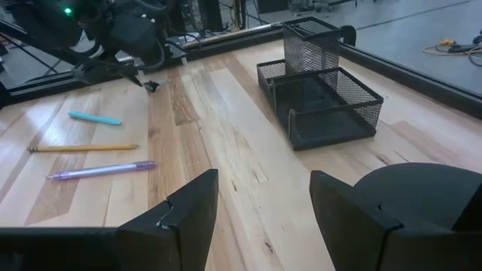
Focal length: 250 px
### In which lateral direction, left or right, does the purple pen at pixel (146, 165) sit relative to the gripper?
left

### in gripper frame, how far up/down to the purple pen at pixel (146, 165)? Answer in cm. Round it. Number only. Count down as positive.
9

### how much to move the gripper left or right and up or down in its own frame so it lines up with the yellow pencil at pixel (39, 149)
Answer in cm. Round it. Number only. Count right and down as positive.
-33, 9

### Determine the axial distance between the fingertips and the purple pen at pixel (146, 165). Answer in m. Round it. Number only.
0.18

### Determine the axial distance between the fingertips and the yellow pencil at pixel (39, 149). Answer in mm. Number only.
249

